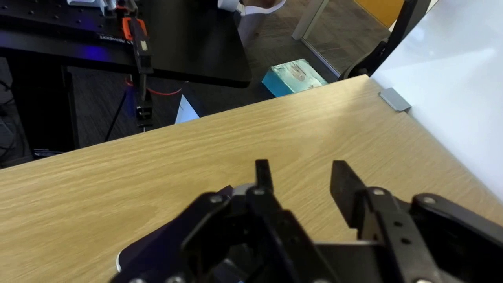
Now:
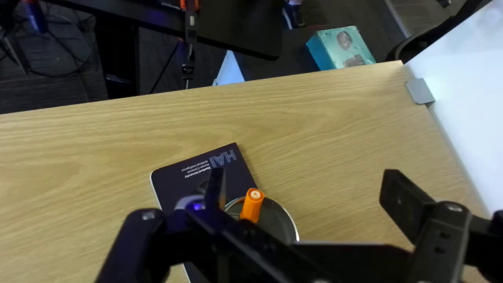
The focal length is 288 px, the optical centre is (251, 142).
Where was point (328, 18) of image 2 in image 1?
[266, 68]
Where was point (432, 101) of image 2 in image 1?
[409, 107]
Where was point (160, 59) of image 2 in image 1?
[101, 131]
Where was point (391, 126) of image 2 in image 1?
[386, 136]
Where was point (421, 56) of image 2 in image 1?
[381, 69]
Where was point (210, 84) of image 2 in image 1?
hidden
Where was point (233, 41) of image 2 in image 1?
[195, 71]
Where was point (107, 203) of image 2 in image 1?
out of view
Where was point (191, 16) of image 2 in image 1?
[141, 41]
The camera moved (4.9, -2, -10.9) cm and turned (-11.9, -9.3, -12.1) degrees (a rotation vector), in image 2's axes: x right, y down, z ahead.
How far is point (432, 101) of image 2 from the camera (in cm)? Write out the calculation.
Same point in image 1: (409, 107)
Lens distortion: small
Without the rotation = (409, 107) rotated by (11.9, 9.3, 12.1) degrees = (496, 82)
Parallax in x = 496 − 432 = 64 px
Pixels from centre = 496 − 251 = 245 px
Depth = (focal length × move right − pixels from centre × move ahead) / parallax = (288 × 4.9 − 245 × (-10.9)) / 64 = (1411.2 − (-2670.5)) / 64 = 4081.7 / 64 = 63.8 cm
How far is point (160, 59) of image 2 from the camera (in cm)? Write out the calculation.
Same point in image 1: (101, 131)
Lens distortion: small
Without the rotation = (101, 131) rotated by (11.9, 9.3, 12.1) degrees = (163, 47)
Parallax in y = 47 − 59 = -12 px
Pixels from centre = 47 − 142 = -95 px
Depth = (focal length × move down − pixels from centre × move ahead) / parallax = (288 × (-2) − (-95) × (-10.9)) / (-12) = (-576 − 1035.5) / (-12) = -1611.5 / (-12) = 134.3 cm
